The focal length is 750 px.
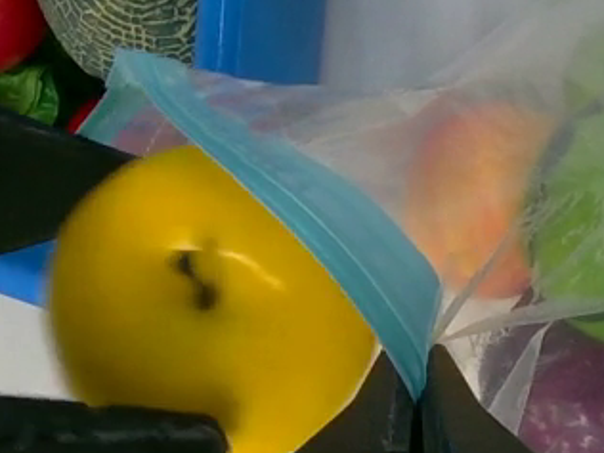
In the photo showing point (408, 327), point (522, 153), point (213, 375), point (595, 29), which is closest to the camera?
point (408, 327)

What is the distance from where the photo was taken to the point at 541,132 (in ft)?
0.92

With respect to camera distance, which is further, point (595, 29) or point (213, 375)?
point (595, 29)

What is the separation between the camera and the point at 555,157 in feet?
0.89

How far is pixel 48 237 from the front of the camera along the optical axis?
21.6cm

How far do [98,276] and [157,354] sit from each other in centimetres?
2.2

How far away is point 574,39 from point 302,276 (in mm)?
231

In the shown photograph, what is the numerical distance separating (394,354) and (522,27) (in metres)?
0.27

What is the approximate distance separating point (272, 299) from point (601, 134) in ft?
0.59

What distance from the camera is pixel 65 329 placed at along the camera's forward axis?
6.81 inches

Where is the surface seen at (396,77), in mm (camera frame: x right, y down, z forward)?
(50, -77, 390)

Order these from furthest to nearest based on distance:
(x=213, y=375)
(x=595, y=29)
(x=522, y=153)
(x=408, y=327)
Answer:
1. (x=595, y=29)
2. (x=522, y=153)
3. (x=213, y=375)
4. (x=408, y=327)

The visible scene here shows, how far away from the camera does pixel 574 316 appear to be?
0.817ft

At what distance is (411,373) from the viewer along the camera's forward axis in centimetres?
11.9

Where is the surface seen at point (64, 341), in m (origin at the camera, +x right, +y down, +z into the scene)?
(-0.051, 0.025, 0.173)

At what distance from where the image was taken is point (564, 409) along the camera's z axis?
0.25 metres

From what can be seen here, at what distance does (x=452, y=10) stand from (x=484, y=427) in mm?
310

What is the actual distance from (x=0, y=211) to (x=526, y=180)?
0.550 feet

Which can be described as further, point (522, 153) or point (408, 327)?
point (522, 153)

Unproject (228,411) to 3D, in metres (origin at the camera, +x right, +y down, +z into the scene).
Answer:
(-0.015, 0.039, 0.160)

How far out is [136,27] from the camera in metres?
0.33

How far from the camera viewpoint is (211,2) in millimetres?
290
